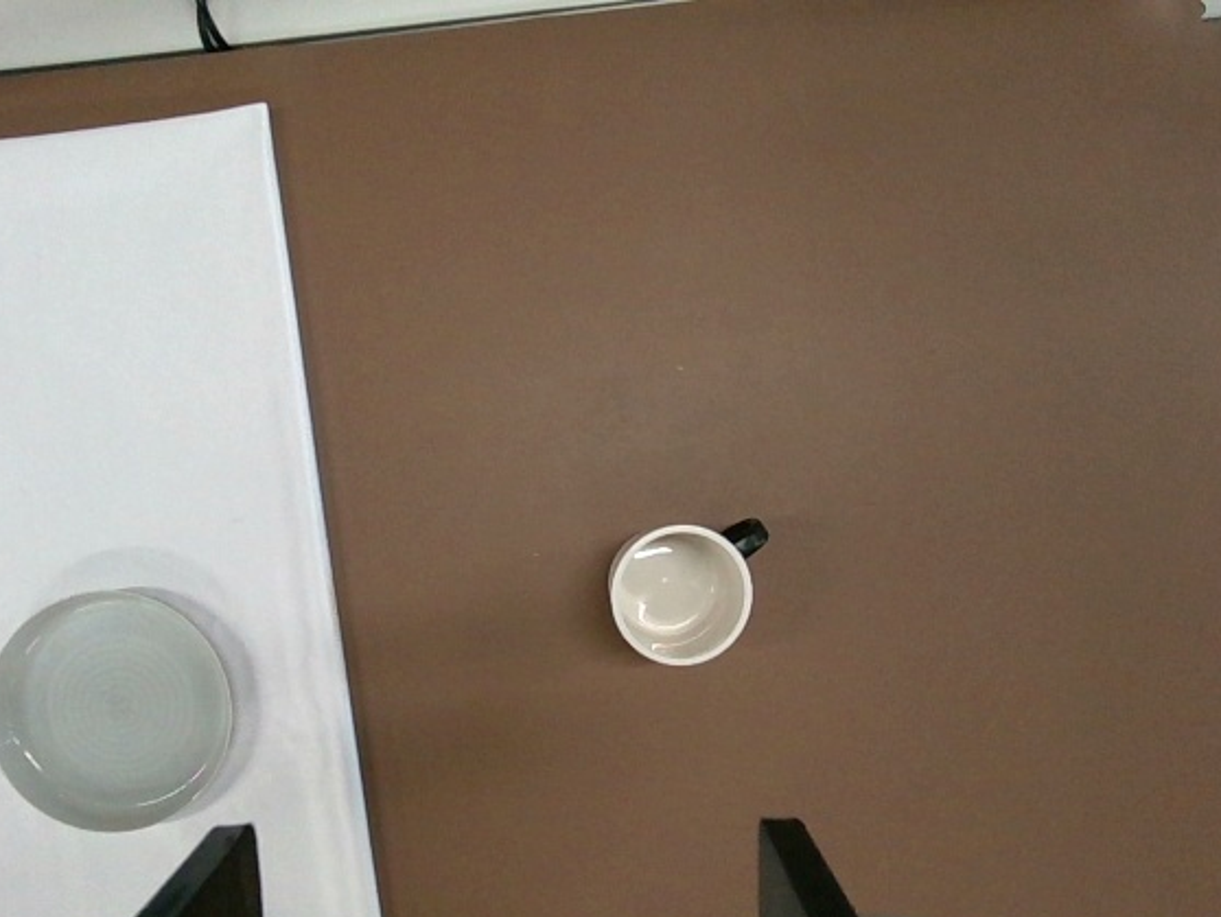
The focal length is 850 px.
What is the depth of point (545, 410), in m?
0.65
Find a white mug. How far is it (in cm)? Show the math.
Position in the image: (683, 594)
Edge pixels: (680, 526), (680, 666)
Apparent size = 666 - 526 = 140 px
Actual size ~ 10.2 cm
Distance = focal length * actual size / apparent size = 850 * 10.2 / 140 = 61.9 cm
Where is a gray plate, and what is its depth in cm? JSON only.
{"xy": [114, 707], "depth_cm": 63.8}
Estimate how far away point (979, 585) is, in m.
0.66
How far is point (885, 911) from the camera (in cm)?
66.4
